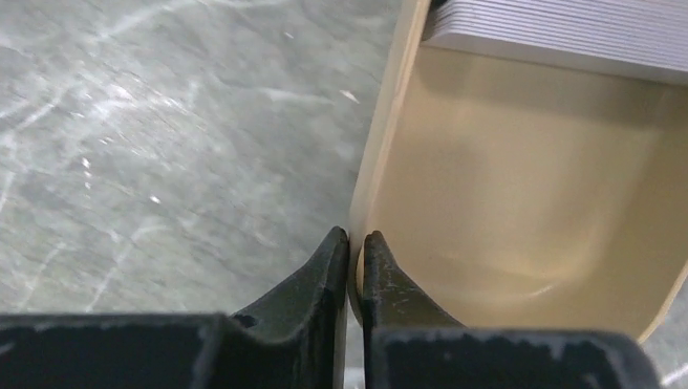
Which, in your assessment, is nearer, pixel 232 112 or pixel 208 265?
pixel 232 112

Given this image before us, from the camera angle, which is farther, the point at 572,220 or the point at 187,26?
the point at 572,220

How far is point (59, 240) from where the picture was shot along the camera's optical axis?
0.19 m

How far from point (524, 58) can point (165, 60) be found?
118 millimetres

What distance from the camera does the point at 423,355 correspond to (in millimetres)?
33

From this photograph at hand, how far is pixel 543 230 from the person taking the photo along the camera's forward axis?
6.81 inches

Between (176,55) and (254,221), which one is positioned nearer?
(176,55)

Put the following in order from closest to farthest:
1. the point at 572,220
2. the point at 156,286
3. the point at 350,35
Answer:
the point at 350,35
the point at 572,220
the point at 156,286

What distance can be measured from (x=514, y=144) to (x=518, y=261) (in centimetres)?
5.0

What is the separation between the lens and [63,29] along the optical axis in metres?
0.15

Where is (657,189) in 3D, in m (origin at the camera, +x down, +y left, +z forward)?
(-0.002, -0.114, 0.155)

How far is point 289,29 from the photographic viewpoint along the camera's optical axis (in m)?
0.15

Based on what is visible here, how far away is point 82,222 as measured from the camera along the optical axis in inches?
7.20

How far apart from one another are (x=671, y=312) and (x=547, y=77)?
5.05 inches

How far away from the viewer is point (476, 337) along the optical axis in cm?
3.3

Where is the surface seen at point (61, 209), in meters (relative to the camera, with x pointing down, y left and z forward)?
(0.006, 0.108, 0.181)

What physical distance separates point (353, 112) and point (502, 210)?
6.8 centimetres

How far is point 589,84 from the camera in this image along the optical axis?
151mm

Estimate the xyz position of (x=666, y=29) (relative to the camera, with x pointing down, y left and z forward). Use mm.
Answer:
(-42, -83, 109)

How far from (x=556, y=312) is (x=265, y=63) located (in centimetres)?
14.7

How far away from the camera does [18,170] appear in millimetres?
175

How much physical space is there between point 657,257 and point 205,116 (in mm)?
169

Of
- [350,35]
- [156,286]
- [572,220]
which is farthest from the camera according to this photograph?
[156,286]
